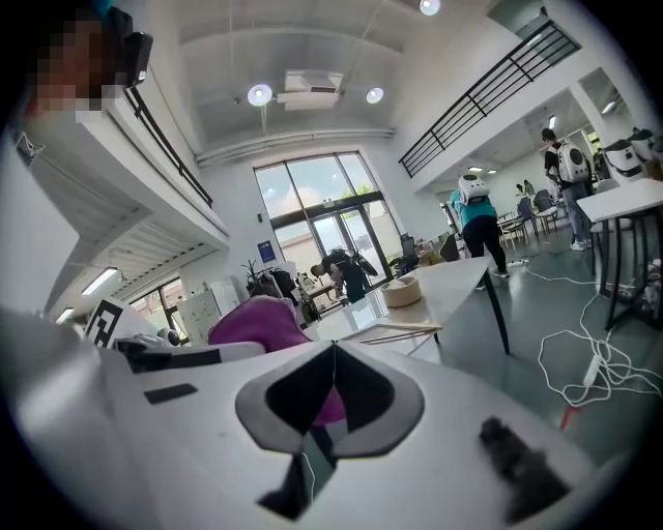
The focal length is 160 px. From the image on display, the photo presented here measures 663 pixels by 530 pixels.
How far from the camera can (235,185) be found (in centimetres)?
330.9

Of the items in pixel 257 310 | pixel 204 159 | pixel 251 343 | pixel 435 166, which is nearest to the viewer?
pixel 251 343

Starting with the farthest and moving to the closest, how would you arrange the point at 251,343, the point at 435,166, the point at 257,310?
1. the point at 435,166
2. the point at 257,310
3. the point at 251,343

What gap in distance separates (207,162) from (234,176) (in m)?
0.815

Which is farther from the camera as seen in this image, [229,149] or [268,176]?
[268,176]

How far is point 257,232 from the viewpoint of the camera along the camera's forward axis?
3.342 m

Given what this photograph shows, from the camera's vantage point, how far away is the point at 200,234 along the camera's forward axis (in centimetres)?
207.3

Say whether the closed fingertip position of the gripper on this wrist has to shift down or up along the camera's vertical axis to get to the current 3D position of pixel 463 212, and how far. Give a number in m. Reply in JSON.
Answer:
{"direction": "up", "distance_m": 0.680}

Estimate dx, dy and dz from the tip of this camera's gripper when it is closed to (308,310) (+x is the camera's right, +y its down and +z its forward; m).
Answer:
(-0.572, 0.942, 3.156)

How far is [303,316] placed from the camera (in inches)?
128.62

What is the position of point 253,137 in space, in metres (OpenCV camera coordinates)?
(-2.233, -3.459, 3.293)

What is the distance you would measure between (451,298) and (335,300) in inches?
100.82

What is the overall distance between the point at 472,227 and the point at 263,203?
13.319 feet

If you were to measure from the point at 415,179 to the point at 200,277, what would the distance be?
677.0cm

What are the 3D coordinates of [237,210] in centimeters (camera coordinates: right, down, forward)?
(-231.2, -126.3, 326.9)

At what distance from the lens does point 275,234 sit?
3.559m

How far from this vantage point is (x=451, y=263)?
0.931 m

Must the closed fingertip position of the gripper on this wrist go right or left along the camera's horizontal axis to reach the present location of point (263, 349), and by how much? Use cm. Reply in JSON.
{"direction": "left", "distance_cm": 5.5}

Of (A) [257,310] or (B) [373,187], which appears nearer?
(A) [257,310]

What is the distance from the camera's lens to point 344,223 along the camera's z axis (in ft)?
14.131

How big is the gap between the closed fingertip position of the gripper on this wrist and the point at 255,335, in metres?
0.070

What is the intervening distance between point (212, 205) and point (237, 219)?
79.5 centimetres

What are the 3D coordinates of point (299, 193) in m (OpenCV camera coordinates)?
(-0.969, -1.945, 4.036)

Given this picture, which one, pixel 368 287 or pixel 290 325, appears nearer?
pixel 290 325

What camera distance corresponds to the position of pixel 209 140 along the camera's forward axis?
292.8cm

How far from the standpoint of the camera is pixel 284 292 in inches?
119.97

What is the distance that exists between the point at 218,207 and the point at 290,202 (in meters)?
1.828
